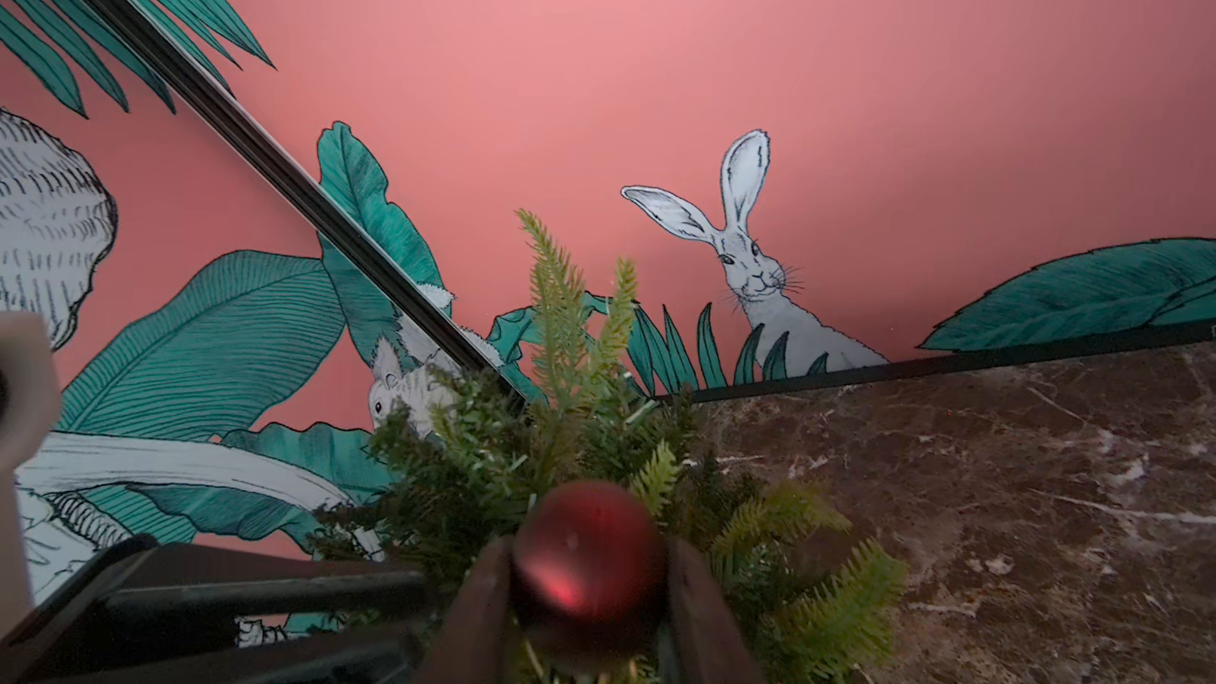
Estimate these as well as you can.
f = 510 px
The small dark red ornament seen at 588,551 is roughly 0.024 metres across.
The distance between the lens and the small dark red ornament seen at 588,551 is 0.078 metres.
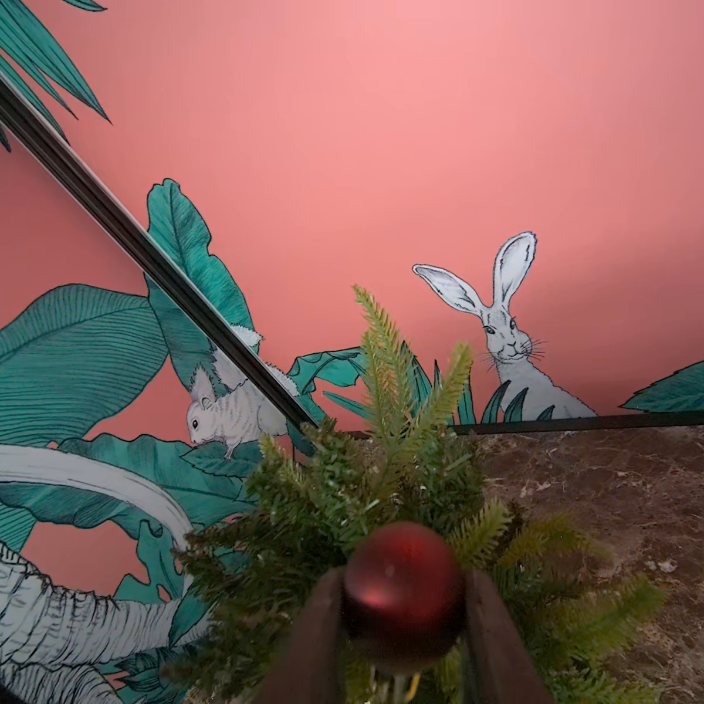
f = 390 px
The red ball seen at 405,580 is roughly 0.024 metres across.
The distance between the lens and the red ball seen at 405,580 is 0.078 metres.
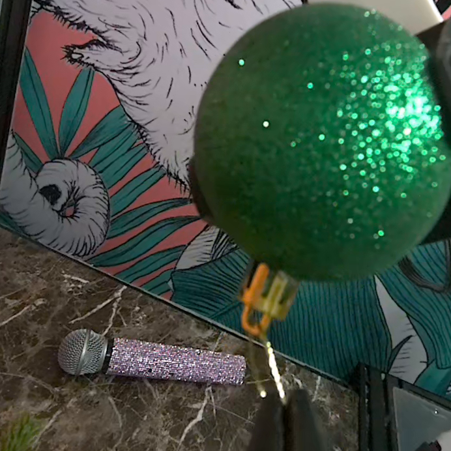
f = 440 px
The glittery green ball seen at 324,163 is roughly 0.049 metres across.
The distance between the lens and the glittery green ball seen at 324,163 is 0.076 metres.
